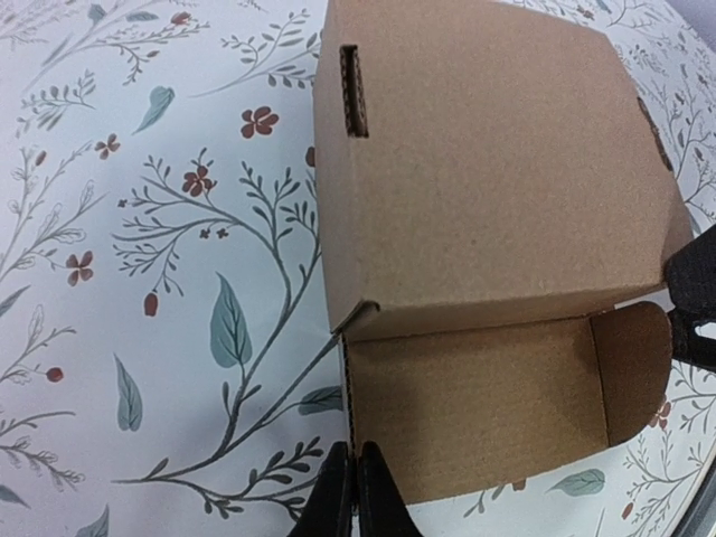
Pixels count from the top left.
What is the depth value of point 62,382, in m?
about 0.107 meters
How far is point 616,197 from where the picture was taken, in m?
about 0.085 meters
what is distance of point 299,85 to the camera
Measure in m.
about 0.157 meters
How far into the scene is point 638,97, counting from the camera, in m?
about 0.100 meters
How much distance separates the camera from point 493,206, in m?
about 0.078 meters
